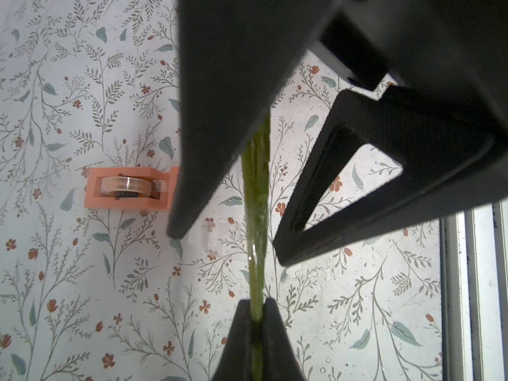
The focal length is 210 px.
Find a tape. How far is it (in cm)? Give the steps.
Pixel: (123, 185)
Endpoints: (101, 186), (151, 186)
Size in pixels = 151 - 101 = 50 px
True size: about 5.2 cm
Depth = focal length * true size / size in pixels = 210 * 5.2 / 50 = 21.8 cm
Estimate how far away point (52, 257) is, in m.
0.295
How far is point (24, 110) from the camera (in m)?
0.341
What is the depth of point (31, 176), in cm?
32.0
